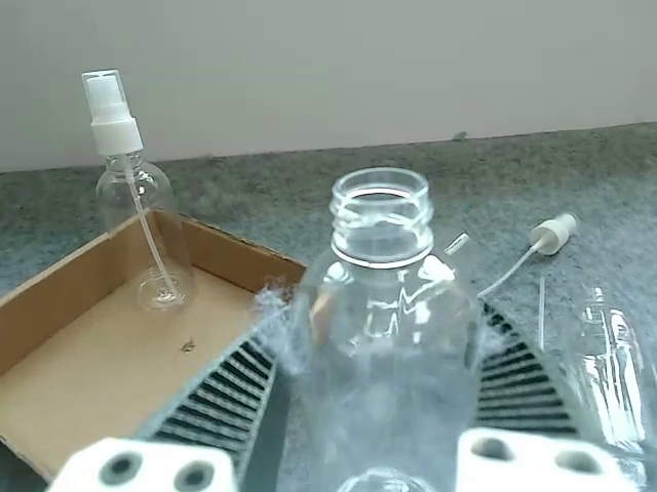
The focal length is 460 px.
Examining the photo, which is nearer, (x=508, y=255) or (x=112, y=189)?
(x=112, y=189)

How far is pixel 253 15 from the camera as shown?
1.292ft

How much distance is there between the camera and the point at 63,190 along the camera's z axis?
41.8 centimetres

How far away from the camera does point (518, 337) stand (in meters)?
0.107

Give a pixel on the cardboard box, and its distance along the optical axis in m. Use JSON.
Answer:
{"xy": [72, 338], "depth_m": 0.283}

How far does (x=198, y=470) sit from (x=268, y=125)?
412 millimetres

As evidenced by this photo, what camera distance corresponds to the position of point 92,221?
0.381m

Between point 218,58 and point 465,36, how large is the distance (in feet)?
0.746

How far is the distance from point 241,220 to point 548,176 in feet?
0.939

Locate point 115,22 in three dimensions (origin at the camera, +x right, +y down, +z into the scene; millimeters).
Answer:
(-175, -183, 381)

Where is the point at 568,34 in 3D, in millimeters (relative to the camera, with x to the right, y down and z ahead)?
(229, -201, 443)

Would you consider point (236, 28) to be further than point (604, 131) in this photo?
No

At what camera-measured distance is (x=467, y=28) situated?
42.6 centimetres

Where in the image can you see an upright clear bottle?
[382,308]

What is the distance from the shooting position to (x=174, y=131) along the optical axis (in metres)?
0.447

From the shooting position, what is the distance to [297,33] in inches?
16.05

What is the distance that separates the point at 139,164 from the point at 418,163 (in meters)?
0.277

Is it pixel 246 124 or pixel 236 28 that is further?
pixel 246 124

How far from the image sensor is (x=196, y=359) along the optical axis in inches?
10.73
